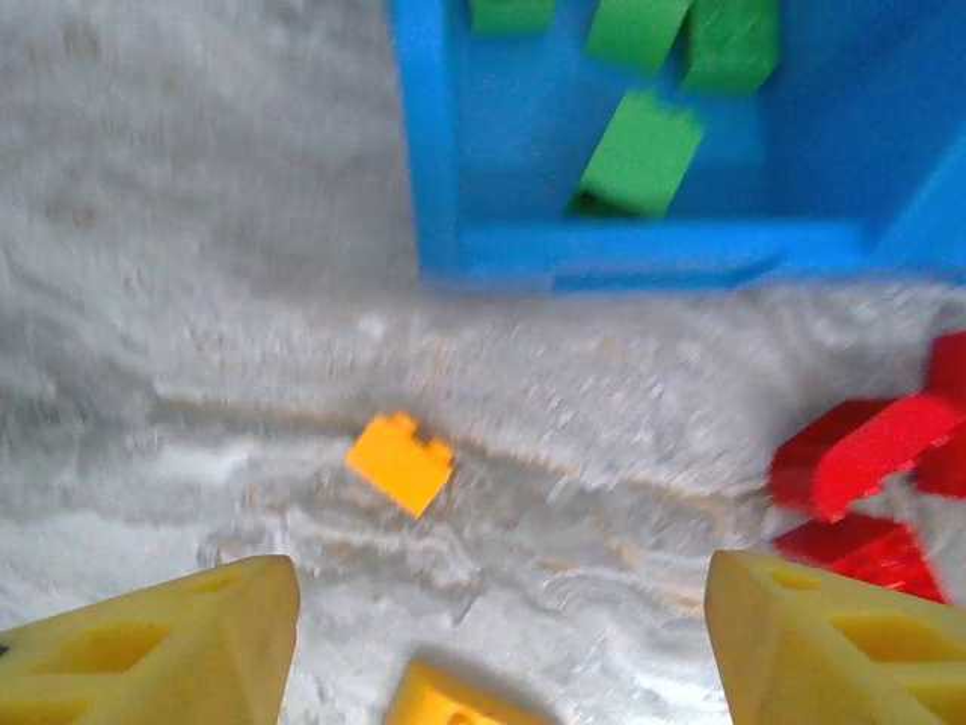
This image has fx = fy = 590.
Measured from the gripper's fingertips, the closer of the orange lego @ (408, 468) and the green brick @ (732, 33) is the orange lego.
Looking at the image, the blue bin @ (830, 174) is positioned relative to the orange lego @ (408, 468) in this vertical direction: up.
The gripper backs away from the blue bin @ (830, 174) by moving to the left.
